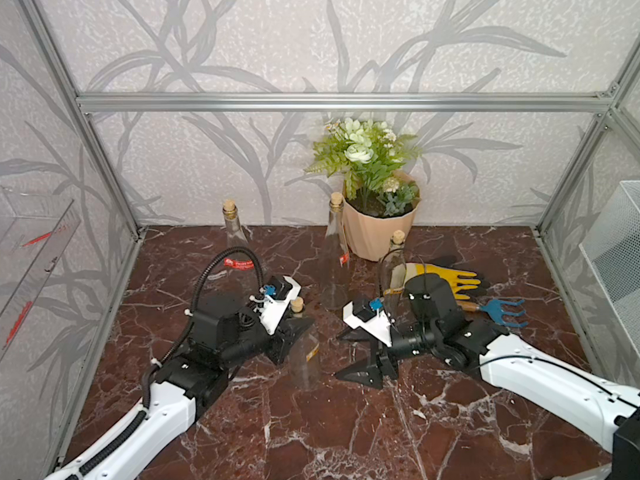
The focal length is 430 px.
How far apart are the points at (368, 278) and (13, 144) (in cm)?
80.6
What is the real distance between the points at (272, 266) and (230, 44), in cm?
53.0
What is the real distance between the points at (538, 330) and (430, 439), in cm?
38.7
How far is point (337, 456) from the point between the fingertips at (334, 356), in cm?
23.0
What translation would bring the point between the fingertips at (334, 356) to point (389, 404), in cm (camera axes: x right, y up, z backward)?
12.0, -13.6, -15.6
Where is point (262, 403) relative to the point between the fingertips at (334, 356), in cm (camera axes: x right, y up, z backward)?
-14.8, -13.2, -15.6
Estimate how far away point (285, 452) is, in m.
0.846
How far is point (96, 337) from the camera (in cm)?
106.5
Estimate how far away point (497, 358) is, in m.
0.567
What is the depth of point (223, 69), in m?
0.924
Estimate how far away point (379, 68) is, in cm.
93.0
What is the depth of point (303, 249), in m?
1.202
